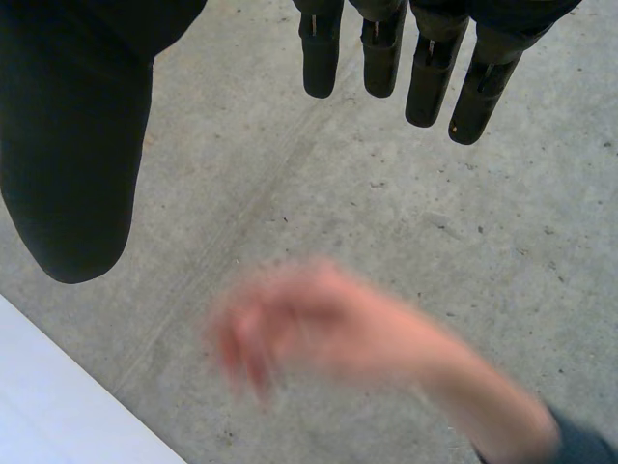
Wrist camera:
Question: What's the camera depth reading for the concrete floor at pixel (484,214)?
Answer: 64.8 centimeters

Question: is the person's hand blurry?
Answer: yes, it's quite blurry

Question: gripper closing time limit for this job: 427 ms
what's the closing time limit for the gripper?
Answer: the closing time limit is 427 ms.

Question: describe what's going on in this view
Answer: a black robotic hand reaches in from the top, over a speckled grey concrete surface. below it there's a bare human hand and forearm, smeared by motion, with a dark sleeve at the corner. a plain white surface shows at the lower left.

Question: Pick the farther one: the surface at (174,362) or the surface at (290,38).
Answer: The surface at (290,38)

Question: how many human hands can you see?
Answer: just one

